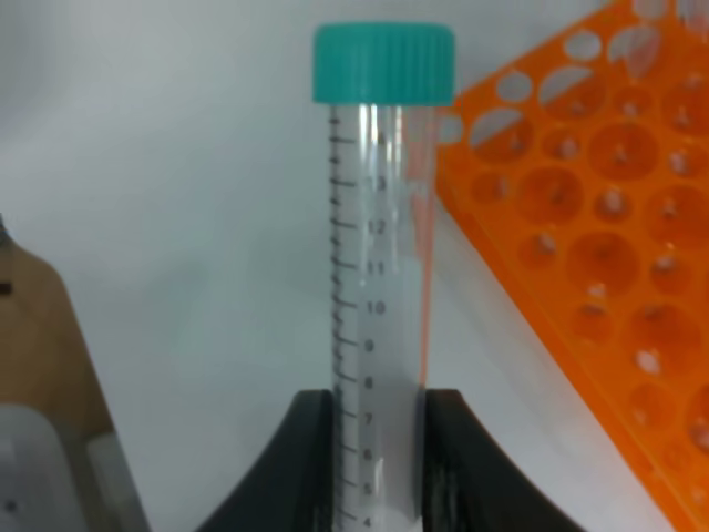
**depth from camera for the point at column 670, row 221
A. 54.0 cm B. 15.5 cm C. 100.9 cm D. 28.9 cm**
D. 28.9 cm

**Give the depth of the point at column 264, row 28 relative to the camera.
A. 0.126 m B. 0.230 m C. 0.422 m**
C. 0.422 m

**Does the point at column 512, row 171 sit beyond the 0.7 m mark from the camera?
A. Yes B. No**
B. No

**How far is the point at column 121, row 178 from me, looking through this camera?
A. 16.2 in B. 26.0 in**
A. 16.2 in

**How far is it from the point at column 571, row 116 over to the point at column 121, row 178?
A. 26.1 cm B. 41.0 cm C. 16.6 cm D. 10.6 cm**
A. 26.1 cm

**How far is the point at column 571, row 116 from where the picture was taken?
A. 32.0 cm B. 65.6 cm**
A. 32.0 cm

